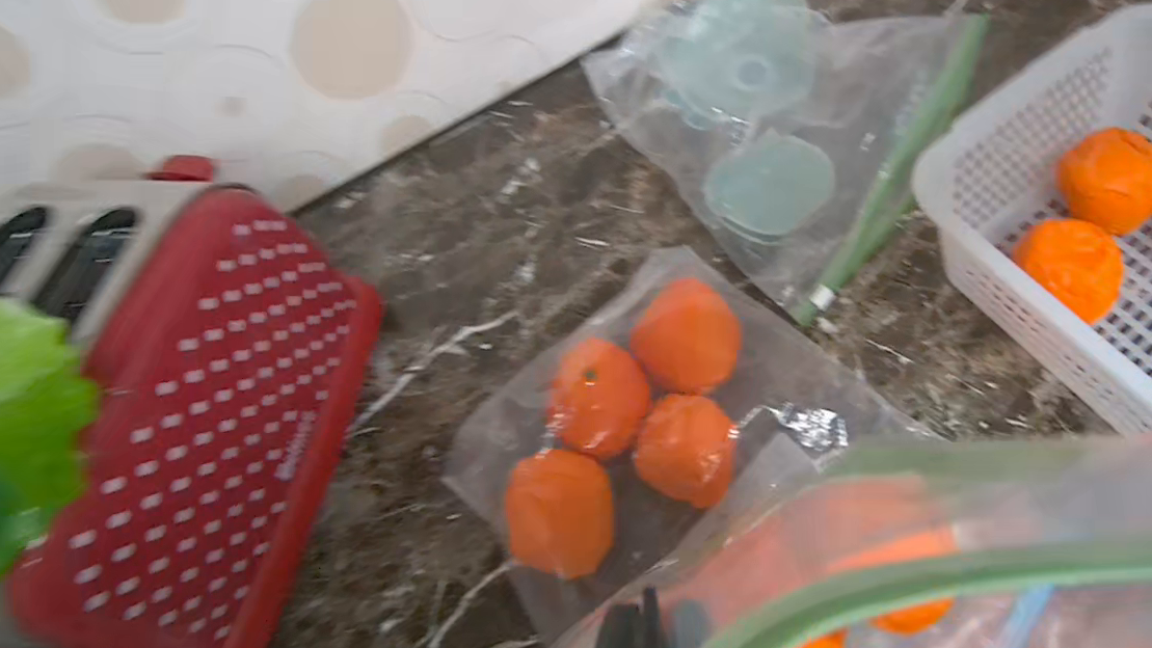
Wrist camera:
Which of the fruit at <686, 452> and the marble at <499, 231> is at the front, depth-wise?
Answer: The fruit.
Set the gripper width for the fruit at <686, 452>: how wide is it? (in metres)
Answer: 0.061m.
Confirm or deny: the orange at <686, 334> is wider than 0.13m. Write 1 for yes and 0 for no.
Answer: 0
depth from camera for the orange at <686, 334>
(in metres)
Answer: 0.458m.
